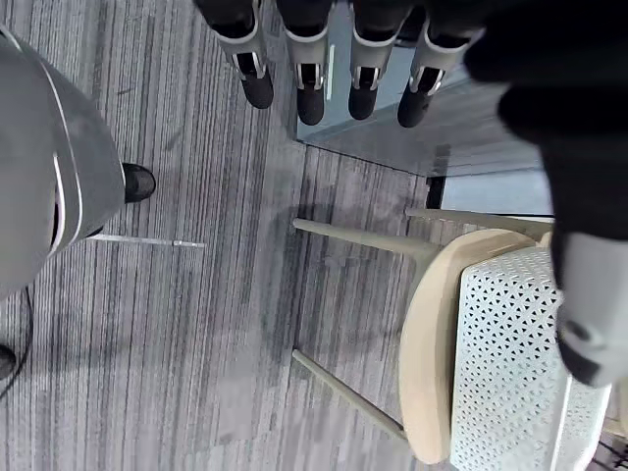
Q: Find the depth of point x=230, y=437. Use m. Return JSON.
A: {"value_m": 0.712}
Q: Point x=174, y=344 and point x=319, y=280: which of them is farther from the lens? Return JSON.
A: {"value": "point x=319, y=280"}
Q: Depth-wise, point x=339, y=184 or point x=11, y=422: which comes first? Return JSON.
A: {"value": "point x=11, y=422"}
